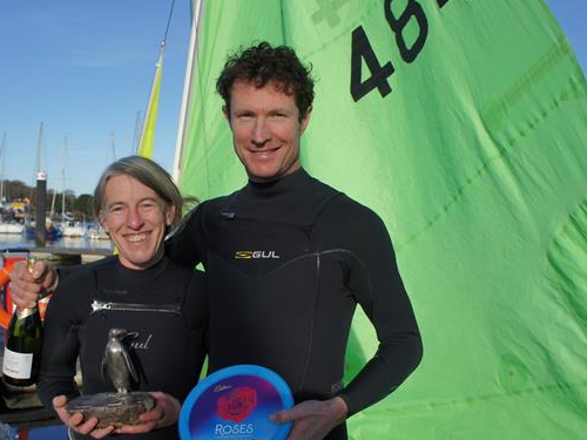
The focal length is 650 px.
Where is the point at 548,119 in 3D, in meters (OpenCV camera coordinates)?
(0.97, -0.38, 2.54)

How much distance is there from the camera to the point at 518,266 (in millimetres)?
2545

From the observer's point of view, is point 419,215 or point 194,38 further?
point 194,38

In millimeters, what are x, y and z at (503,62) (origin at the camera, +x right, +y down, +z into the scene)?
(830, -623, 2656)

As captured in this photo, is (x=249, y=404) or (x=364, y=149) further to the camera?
(x=364, y=149)

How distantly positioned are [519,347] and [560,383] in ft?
0.61

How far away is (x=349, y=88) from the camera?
3.00m

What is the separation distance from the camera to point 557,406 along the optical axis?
7.92ft

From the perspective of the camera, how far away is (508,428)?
2.47 metres

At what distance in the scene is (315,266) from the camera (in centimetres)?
190

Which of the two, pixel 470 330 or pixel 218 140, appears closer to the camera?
pixel 470 330

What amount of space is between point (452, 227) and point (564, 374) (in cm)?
70

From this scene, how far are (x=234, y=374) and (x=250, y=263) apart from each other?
398 millimetres

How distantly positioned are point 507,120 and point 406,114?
16.8 inches

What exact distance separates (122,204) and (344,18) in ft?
5.00

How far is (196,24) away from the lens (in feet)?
11.9

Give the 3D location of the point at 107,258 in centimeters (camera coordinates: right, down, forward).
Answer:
(-62, 13, 211)

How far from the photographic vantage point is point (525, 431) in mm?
2443

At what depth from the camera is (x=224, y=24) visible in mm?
3471

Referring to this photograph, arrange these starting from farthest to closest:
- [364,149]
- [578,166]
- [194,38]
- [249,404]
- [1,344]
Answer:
[1,344] > [194,38] > [364,149] > [578,166] > [249,404]

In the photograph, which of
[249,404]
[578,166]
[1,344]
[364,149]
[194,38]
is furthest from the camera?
[1,344]

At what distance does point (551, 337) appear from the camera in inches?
96.8

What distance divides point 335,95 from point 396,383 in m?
1.65
